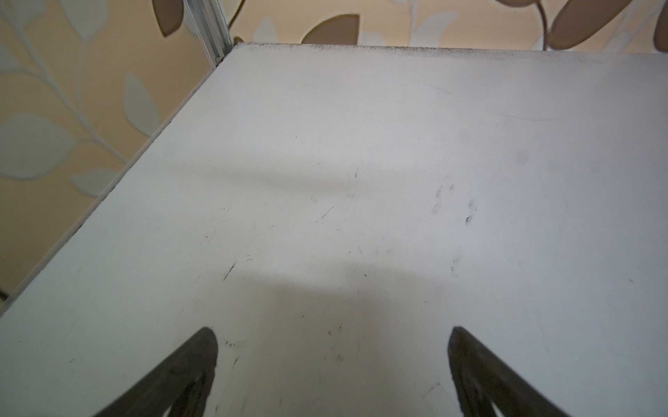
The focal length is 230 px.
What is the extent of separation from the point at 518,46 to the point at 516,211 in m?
0.303

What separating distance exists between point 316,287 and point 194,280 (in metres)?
0.089

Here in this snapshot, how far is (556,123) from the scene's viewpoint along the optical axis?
0.236 metres

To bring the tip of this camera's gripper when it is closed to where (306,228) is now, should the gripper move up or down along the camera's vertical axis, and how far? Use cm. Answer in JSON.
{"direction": "up", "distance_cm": 3.5}

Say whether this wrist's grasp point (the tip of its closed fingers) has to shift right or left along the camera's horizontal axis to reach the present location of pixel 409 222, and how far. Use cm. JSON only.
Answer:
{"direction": "right", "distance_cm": 6.0}

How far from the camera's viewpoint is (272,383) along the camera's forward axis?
13.1 cm

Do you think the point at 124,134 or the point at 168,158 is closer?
the point at 168,158

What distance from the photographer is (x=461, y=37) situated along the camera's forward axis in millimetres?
343

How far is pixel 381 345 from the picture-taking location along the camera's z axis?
5.44 inches

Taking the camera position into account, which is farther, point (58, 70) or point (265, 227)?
point (58, 70)

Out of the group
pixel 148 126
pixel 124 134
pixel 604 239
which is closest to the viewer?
pixel 604 239

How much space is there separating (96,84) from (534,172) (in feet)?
1.446

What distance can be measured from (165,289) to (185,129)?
0.179m

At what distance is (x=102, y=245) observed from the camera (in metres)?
0.188

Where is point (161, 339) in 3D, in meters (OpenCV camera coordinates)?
(-0.108, 0.078, 0.147)

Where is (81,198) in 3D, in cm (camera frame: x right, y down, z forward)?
(-27.1, -0.9, 25.0)

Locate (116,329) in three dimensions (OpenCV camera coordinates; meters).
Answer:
(-0.142, 0.075, 0.152)

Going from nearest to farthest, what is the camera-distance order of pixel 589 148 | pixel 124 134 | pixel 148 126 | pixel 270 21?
1. pixel 589 148
2. pixel 124 134
3. pixel 148 126
4. pixel 270 21

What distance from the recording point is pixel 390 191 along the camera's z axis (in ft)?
0.657

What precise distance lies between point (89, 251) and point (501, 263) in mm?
313

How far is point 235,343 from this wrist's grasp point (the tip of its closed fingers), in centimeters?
8.2

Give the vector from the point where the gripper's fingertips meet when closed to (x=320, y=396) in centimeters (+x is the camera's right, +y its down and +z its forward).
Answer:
(-0.6, 4.6, 3.3)

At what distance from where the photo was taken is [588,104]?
25.1 cm

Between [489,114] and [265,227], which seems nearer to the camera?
[265,227]

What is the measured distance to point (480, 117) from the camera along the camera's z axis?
0.248m

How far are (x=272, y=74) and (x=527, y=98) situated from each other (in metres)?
0.314

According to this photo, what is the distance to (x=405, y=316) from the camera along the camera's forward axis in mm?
146
